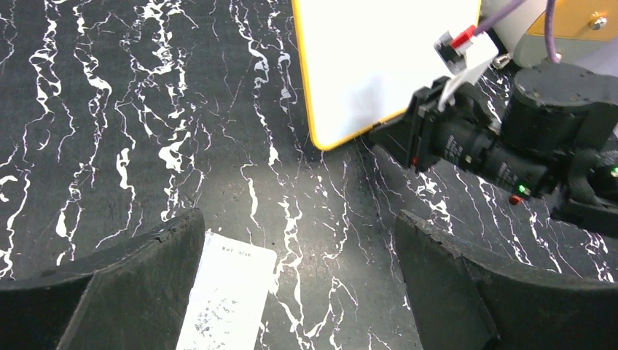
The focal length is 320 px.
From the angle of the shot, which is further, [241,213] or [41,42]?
[41,42]

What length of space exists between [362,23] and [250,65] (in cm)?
19.9

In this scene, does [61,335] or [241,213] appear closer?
[61,335]

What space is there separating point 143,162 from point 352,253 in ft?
0.885

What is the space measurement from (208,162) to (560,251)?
523 millimetres

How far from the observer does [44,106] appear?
1.204ft

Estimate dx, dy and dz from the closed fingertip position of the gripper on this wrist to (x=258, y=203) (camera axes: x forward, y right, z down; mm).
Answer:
(231, -52, 13)

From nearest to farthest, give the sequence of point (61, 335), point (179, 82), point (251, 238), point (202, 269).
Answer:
1. point (61, 335)
2. point (202, 269)
3. point (251, 238)
4. point (179, 82)

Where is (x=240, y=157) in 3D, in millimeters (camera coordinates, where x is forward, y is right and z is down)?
(402, -80, -27)

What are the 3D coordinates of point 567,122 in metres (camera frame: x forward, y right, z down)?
(0.234, 0.199, -0.042)

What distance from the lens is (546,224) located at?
48.1 centimetres

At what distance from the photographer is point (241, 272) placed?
0.337m

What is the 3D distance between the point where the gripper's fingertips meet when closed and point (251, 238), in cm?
22.4

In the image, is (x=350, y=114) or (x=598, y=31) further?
(x=598, y=31)

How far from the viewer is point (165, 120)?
39.9 cm

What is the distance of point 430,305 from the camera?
107mm

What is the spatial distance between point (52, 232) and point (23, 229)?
0.025m

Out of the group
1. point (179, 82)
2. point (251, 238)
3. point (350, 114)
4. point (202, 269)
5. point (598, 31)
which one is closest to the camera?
point (202, 269)

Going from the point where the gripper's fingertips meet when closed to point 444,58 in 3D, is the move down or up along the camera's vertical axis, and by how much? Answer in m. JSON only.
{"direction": "up", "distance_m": 0.130}

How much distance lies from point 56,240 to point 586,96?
47.5 cm

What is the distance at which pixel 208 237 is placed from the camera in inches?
13.58

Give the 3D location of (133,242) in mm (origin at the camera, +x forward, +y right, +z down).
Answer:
(100, -55, 21)

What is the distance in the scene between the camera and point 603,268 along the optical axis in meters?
0.470

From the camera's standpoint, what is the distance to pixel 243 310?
12.62 inches

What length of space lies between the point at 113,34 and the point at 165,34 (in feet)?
0.227

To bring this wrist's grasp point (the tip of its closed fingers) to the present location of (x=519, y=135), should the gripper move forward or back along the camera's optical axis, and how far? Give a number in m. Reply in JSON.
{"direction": "forward", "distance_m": 0.110}

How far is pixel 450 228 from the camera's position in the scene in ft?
1.424
